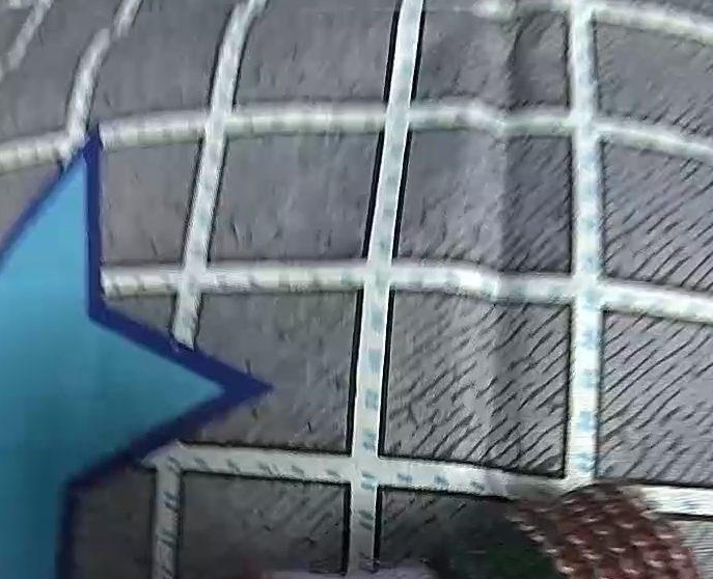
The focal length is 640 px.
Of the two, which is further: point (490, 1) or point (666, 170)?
point (490, 1)

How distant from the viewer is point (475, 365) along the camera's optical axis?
0.419 feet

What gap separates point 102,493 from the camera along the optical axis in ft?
0.447

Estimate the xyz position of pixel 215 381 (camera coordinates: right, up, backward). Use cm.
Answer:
(-3.1, -1.9, -13.8)

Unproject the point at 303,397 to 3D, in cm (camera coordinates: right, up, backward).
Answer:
(-1.1, -2.2, -13.3)

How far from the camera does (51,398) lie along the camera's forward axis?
147 mm

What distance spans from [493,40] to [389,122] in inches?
1.41

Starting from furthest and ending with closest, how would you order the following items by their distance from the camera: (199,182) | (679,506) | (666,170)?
(199,182) → (666,170) → (679,506)

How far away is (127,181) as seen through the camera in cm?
16.1

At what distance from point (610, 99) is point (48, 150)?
0.151 meters

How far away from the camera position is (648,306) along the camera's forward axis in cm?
12.5

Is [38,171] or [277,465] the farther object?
[38,171]

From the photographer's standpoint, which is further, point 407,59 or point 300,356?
point 407,59

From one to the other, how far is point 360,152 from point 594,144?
0.175 ft

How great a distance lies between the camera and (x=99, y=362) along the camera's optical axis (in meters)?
0.146

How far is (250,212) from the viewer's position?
5.89 inches

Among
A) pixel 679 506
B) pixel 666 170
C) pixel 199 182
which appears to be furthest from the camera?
pixel 199 182

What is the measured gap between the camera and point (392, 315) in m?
0.135

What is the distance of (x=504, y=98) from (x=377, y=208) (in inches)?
1.63

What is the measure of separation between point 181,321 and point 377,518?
6.4 centimetres

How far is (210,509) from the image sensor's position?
0.129 m

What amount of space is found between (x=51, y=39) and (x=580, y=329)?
19.0 cm

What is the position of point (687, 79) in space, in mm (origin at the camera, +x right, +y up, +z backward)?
(79, 59, -143)
